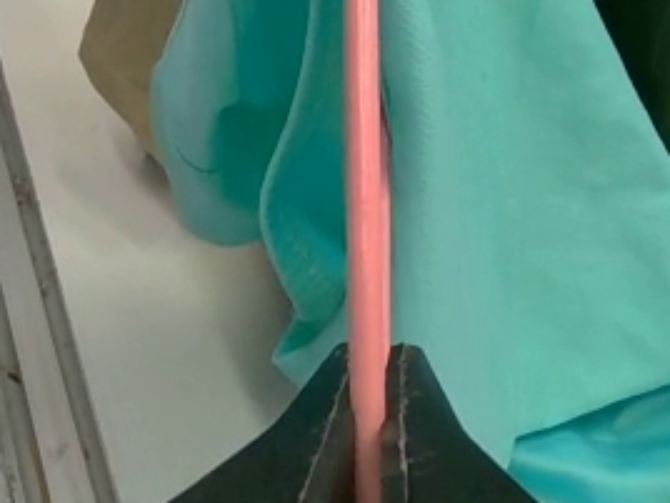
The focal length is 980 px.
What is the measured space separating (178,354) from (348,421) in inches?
16.65

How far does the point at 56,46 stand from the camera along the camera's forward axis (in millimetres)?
751

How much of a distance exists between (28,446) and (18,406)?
28 millimetres

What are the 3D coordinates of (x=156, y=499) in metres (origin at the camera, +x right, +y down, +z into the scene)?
(-0.081, 0.113, 0.454)

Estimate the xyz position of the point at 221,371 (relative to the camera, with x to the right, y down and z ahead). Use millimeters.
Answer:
(-58, 62, 515)

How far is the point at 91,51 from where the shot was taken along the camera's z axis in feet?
1.799

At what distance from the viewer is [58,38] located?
2.496ft

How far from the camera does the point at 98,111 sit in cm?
68.7

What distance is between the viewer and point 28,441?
1.591ft

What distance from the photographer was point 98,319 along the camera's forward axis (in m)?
0.538

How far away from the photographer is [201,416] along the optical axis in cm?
49.2

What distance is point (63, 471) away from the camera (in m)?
0.468

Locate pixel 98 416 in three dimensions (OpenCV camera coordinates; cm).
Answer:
(-11.4, 8.1, 48.9)

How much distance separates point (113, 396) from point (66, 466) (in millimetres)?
44

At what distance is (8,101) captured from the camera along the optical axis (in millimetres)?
700

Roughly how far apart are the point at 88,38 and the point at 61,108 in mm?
150
